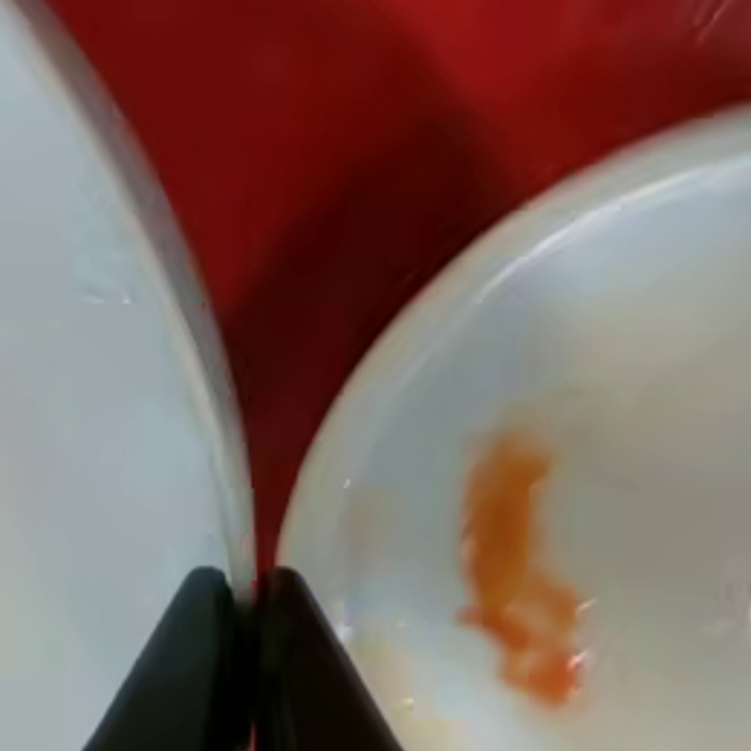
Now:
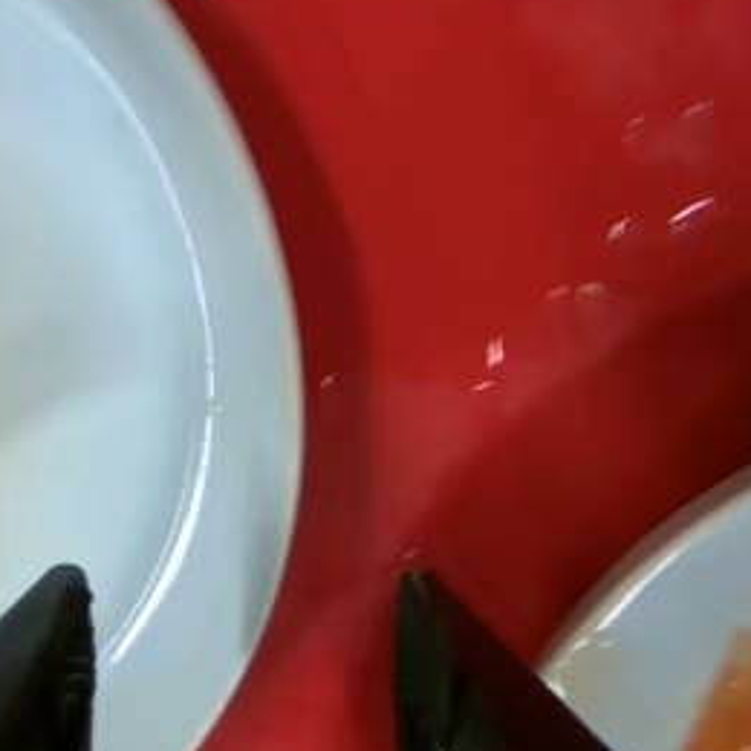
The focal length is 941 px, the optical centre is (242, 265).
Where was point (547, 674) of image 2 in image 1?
[321, 530]
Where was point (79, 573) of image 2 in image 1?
on the gripper
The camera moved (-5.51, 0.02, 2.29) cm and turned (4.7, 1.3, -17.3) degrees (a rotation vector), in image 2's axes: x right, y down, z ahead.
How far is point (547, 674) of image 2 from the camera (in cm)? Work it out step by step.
Same point in image 1: (321, 530)
Lens distortion: small
With the camera's turn undone = (321, 530) rotated by (-4.7, -1.3, 17.3) degrees = (205, 623)
Parallax in x = 205 - 547 = -342 px
Pixels from centre = 205 - 242 = -37 px
Depth = (focal length · move right - pixels from centre · move ahead) / parallax = (941 · (-5.51) - (-37) · 2.29) / (-342) = (-5184.91 - (-84.73)) / (-342) = -5100.18 / (-342) = 14.9 cm
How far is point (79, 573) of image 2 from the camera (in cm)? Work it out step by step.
Same point in image 1: it moves with the camera, so can't triangulate
Depth ≈ 9.1 cm
